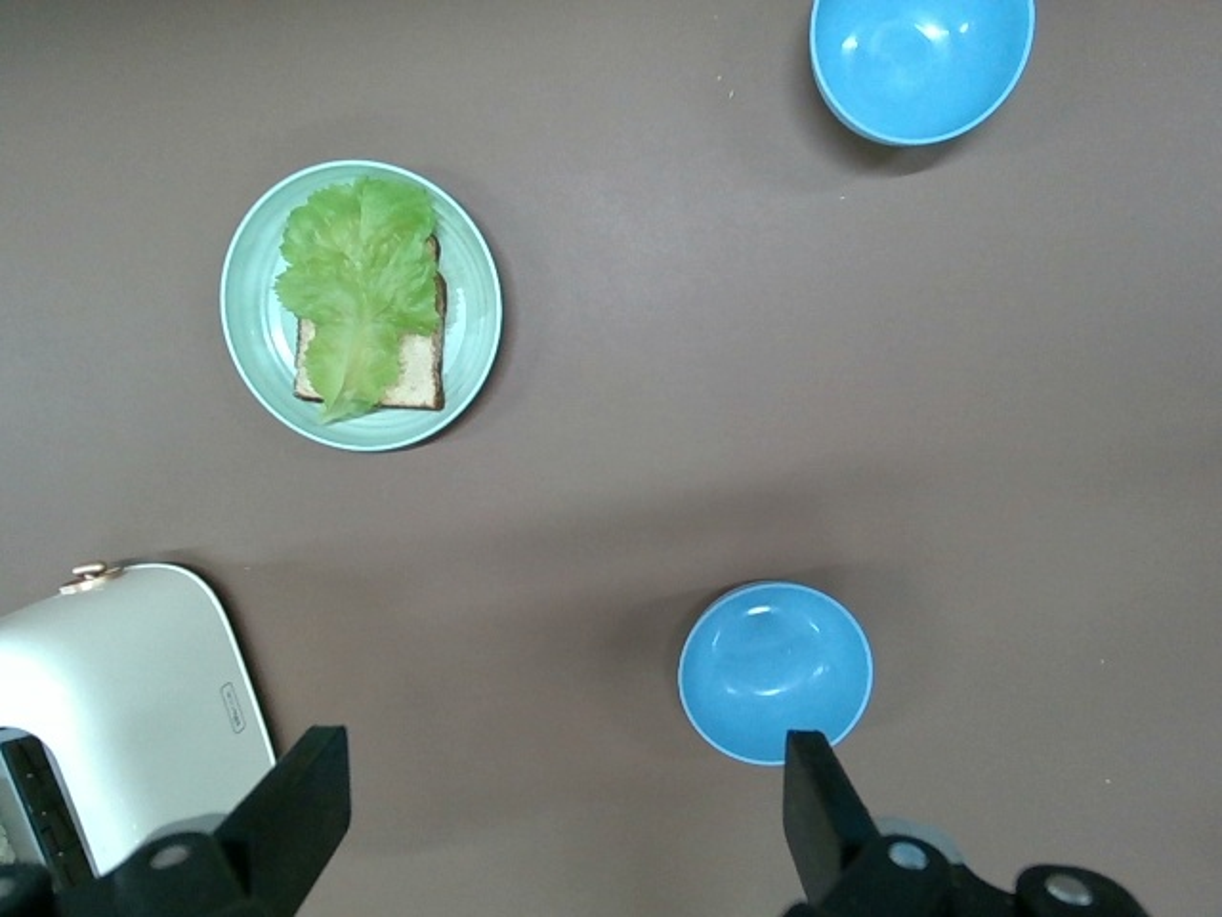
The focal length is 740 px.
If an object sitting exactly at the photo's centre swapped places with the brighter blue bowl at (909, 71), which way would that object move, left or right?
Answer:
right
If the camera swivels sideways, in which direction, left or right, does the green bowl at (260, 329) get centred before it is lost?
Answer:
left
